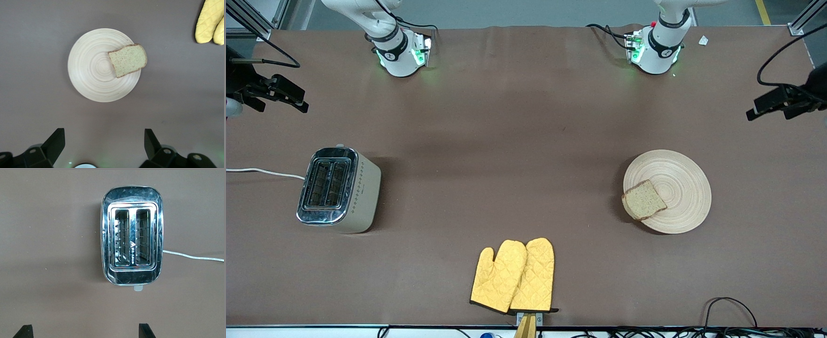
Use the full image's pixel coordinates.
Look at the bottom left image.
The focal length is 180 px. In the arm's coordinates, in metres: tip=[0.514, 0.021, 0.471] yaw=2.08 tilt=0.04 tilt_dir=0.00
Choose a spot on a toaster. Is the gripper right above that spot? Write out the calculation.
Toaster: at (133, 240)
Where the gripper would land: (95, 259)
Gap right in the image: about 0.098 m
Gap up in the image: about 0.068 m
Image right, in the arm's axes = (cos(yaw), sin(yaw)) = (cos(2.08), sin(2.08)) = (-0.487, 0.873)
Image up, in the arm's axes = (-sin(yaw), cos(yaw)) = (-0.873, -0.487)
Move = gap right * image right + gap up * image up = 0.098 * (-0.487, 0.873) + 0.068 * (-0.873, -0.487) = (-0.107, 0.052) m
Goal = tip + move = (0.514, 0.021) + (-0.107, 0.052) = (0.407, 0.073) m
Length of the move = sqrt((-0.107)^2 + 0.052^2) = 0.119 m
Lined up (within 0.02 m)? 0.119 >= 0.02, so no
